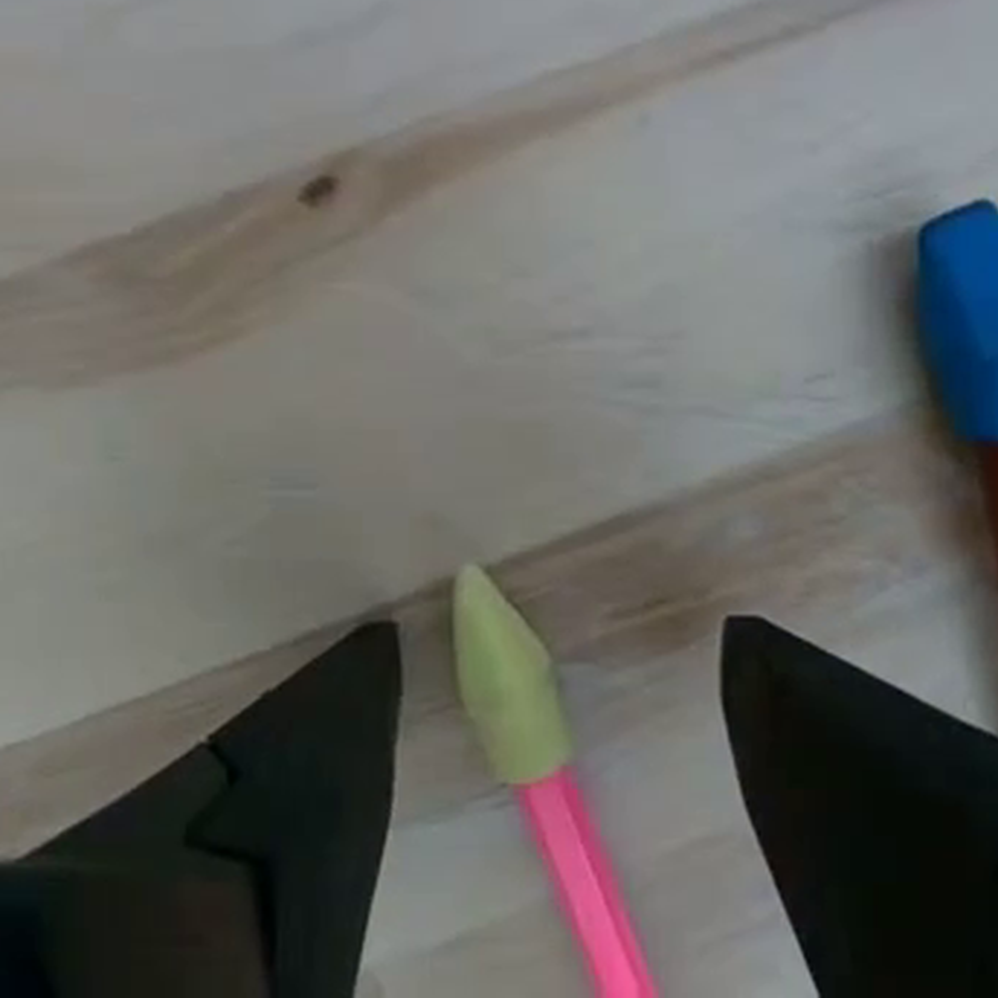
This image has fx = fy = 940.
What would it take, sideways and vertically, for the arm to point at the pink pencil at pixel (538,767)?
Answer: left 1 mm; down 13 mm
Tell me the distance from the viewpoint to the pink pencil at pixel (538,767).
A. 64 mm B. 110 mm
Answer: B. 110 mm
